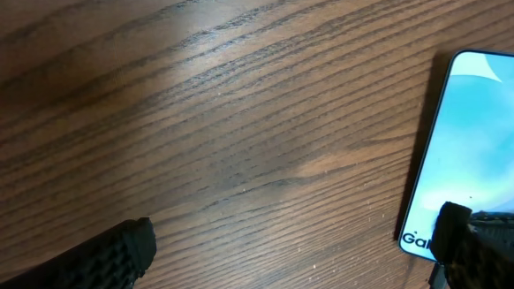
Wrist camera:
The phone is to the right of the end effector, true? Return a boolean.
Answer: True
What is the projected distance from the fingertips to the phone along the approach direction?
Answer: 3.7 inches
